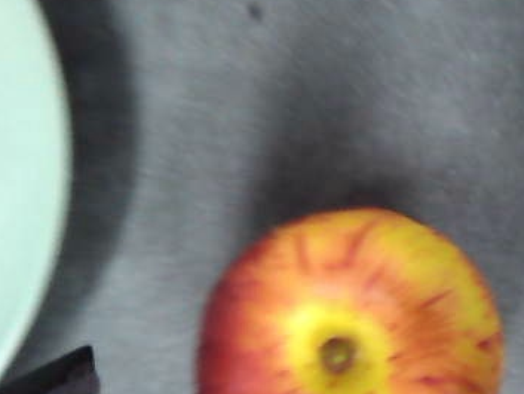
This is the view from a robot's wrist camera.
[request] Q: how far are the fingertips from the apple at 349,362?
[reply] My estimate: 5 millimetres.
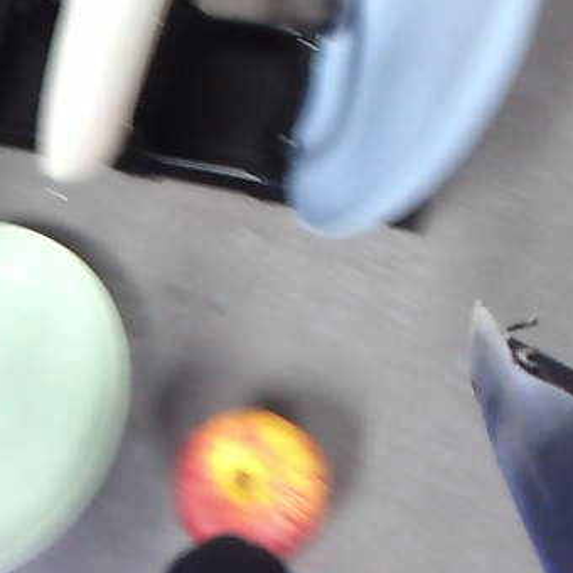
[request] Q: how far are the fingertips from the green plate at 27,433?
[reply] My estimate: 334 millimetres.
